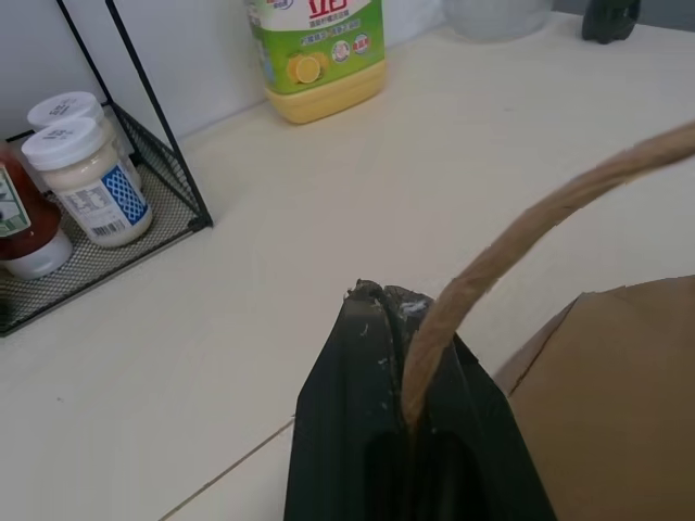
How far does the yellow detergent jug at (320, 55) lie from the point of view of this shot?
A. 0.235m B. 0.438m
B

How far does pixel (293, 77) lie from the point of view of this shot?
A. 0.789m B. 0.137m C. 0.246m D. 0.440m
D

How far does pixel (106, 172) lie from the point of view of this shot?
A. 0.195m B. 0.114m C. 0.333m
C

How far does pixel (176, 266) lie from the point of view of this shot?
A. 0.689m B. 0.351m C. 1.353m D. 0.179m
B

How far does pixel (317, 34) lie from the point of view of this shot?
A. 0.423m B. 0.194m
A

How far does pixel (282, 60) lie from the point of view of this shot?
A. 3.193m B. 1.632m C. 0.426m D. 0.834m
C

